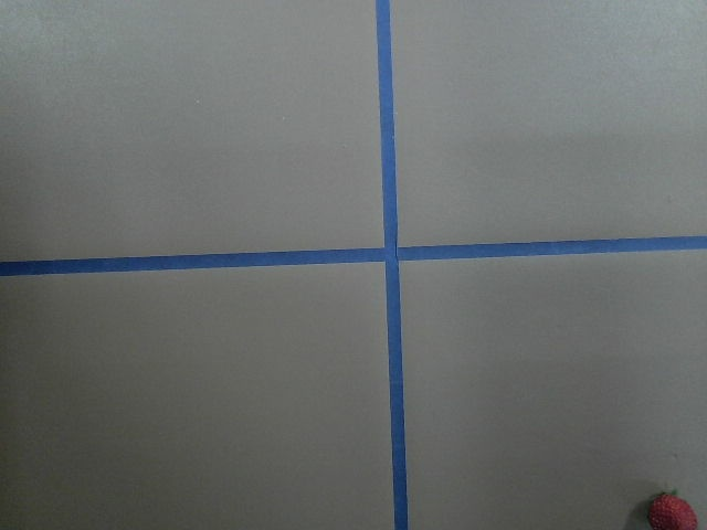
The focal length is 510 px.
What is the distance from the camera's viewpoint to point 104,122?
370 mm

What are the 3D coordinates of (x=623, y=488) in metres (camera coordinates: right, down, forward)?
(0.202, 0.165, 0.383)

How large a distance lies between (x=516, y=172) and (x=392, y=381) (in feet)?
0.583

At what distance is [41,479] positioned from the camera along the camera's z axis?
0.377 m

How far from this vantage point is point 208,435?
1.239ft

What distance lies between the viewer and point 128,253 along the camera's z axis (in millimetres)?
373

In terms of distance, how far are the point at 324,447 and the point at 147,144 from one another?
256mm

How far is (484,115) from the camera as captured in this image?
0.374 m

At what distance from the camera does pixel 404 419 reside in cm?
37.9

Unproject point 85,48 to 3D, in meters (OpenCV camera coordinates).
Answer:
(-0.193, -0.158, 0.368)

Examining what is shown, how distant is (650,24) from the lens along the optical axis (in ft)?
1.225

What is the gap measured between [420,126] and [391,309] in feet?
0.443

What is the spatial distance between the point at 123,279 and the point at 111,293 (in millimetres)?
13

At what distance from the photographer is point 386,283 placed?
376 mm

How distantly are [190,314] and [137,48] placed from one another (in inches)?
7.70

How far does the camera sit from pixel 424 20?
37.1 centimetres

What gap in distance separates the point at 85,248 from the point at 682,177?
1.441 feet

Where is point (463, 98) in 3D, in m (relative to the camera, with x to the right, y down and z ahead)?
(0.079, -0.123, 0.373)
